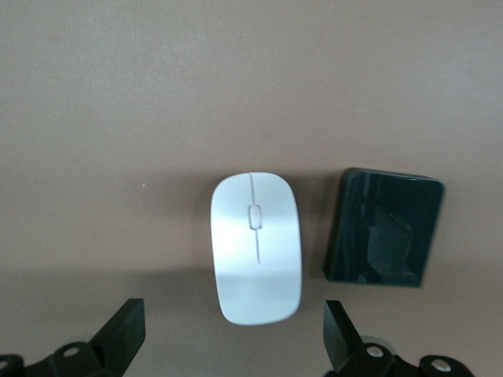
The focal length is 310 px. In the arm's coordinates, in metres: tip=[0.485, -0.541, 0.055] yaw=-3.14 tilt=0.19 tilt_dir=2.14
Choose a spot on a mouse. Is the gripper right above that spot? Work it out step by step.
Mouse: pixel (255, 229)
Where the gripper would land: (232, 270)
Error right in the picture ≈ 0.017 m
Error up in the picture ≈ 0.027 m
Picture right, in the arm's axes = (cos(yaw), sin(yaw)) = (cos(-3.14), sin(-3.14)) = (-1.000, -0.002)
Picture up, in the arm's axes = (-sin(yaw), cos(yaw)) = (0.002, -1.000)
Move = error right × picture right + error up × picture up = 0.017 × (-1.000, -0.002) + 0.027 × (0.002, -1.000) = (-0.017, -0.027) m
New position = tip + move = (0.485, -0.541) + (-0.017, -0.027) = (0.468, -0.568) m
Distance to move = √((-0.017)² + (-0.027)²) = 0.032 m
Lined up (within 0.02 m)? 0.032 ≥ 0.02, so no
